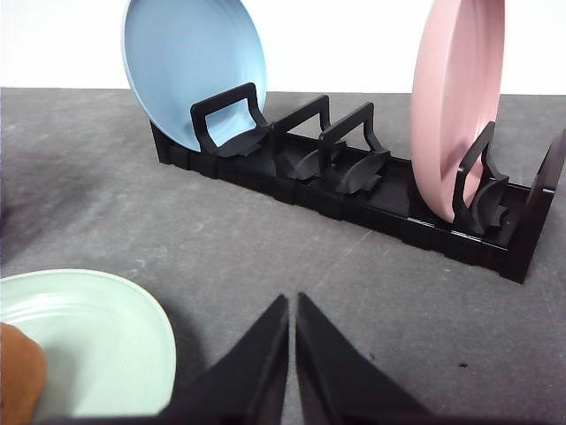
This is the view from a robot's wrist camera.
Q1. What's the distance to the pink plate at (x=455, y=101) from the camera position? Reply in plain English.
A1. 14.0 inches or so.

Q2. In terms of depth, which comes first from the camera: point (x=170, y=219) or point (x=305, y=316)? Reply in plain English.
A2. Should be point (x=305, y=316).

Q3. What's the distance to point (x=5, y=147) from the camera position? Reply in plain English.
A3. 21.3 inches, roughly.

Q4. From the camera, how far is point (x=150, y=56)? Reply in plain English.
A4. Roughly 16.4 inches.

